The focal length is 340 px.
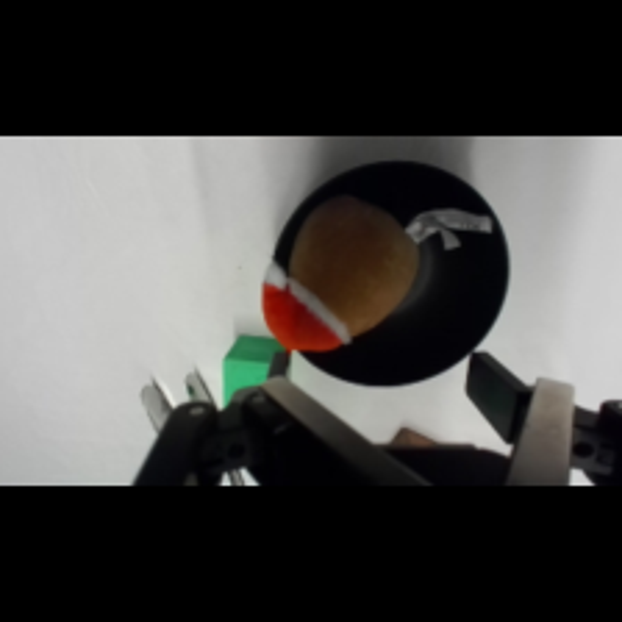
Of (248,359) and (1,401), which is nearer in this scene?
(248,359)

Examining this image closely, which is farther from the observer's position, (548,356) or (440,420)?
(440,420)

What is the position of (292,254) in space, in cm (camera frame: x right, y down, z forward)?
(-1.4, -4.4, 24.2)

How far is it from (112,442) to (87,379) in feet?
0.292

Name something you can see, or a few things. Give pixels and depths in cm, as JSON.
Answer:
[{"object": "rounded orange-brown potato", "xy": [351, 267], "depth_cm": 21.7}, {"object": "glossy black bowl", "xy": [473, 298], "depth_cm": 27.1}]

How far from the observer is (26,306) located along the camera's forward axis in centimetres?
34.8

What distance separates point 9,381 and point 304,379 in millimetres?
339

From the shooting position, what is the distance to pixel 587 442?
0.099 m

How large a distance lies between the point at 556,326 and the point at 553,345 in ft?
0.066

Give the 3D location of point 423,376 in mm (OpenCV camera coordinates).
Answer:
(91, 50, 274)

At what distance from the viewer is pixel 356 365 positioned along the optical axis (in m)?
0.290

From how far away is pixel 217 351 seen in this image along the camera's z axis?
350 millimetres

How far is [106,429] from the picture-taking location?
1.306 feet

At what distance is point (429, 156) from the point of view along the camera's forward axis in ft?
0.896

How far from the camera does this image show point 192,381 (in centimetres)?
34.9

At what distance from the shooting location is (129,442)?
403mm

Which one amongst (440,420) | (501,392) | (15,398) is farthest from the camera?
(15,398)

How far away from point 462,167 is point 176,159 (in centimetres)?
24.0
